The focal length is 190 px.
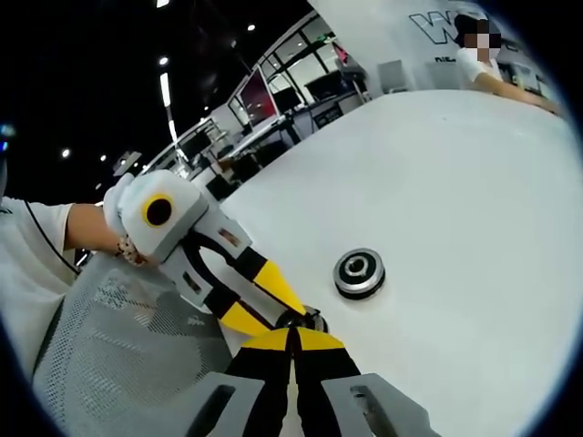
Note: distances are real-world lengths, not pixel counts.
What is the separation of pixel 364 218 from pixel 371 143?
24.0 centimetres

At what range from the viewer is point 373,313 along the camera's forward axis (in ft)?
0.424

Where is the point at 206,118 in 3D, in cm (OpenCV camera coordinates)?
(-249.9, -330.5, 440.7)

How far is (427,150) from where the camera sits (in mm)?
236

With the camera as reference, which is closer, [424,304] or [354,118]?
[424,304]

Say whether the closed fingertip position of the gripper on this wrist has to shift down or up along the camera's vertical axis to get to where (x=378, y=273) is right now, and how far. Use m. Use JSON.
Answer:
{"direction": "up", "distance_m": 0.032}

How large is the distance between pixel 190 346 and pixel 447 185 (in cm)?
35.7

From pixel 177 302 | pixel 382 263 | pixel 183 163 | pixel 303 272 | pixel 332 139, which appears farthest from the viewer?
pixel 183 163

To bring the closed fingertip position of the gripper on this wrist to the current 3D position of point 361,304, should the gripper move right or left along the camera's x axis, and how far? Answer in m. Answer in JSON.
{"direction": "right", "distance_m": 0.050}

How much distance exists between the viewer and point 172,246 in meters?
0.152

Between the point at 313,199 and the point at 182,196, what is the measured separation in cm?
19.9

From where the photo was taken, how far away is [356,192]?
25.3cm

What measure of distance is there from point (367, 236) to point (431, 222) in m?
0.069

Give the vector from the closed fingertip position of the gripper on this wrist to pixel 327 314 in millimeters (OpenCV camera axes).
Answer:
(24, 5, 23)

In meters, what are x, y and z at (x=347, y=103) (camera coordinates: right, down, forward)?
(0.656, -1.586, 1.883)

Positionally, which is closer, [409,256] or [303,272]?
[409,256]

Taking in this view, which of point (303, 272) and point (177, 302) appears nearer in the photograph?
point (303, 272)

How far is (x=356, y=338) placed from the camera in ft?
0.399

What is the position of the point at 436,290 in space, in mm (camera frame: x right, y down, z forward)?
(108, 43, 111)

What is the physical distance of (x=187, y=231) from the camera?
0.162 meters

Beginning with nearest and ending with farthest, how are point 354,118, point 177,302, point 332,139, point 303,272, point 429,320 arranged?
point 429,320 → point 303,272 → point 177,302 → point 332,139 → point 354,118

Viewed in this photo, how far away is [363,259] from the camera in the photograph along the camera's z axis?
0.146 metres

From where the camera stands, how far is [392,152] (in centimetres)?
28.4

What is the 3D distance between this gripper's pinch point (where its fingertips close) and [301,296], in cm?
5.1

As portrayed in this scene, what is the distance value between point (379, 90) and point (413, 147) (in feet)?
7.470

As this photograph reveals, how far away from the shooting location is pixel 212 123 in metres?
4.519

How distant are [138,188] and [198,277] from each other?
0.295 ft
